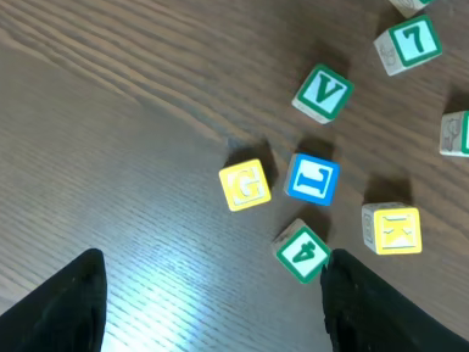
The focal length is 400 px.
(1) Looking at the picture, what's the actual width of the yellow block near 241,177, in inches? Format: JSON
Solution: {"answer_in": 1.1}
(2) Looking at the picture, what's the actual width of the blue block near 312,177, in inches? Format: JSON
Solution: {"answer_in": 1.3}
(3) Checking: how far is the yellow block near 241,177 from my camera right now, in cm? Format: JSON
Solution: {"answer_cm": 27.6}
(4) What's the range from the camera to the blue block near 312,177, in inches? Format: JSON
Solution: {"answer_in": 10.7}
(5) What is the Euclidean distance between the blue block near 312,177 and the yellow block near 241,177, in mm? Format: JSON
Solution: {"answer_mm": 48}
